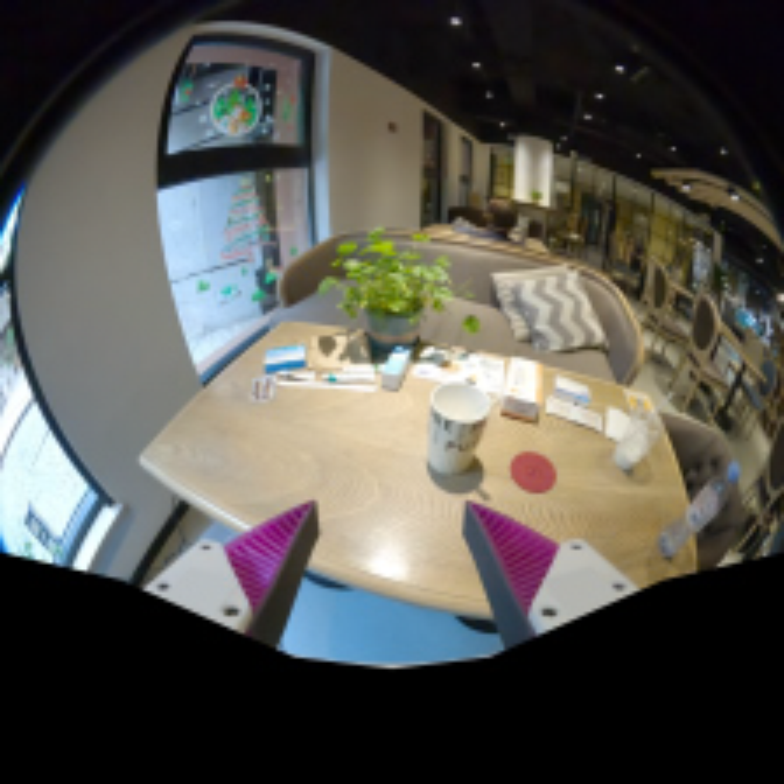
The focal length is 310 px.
Q: Grasp planning: width of the white cup at (463, 400) (millimetres)? Number only.
A: 75
Q: The white cup at (463, 400): how long (millimetres)? Number only.
A: 140
Q: i need the depth for the round red coaster-like disc
(Unit: millimetres) Number only.
A: 485
Q: Estimate depth: the leafy green plant at (393, 281). (Unit: millimetres) Number only.
A: 647
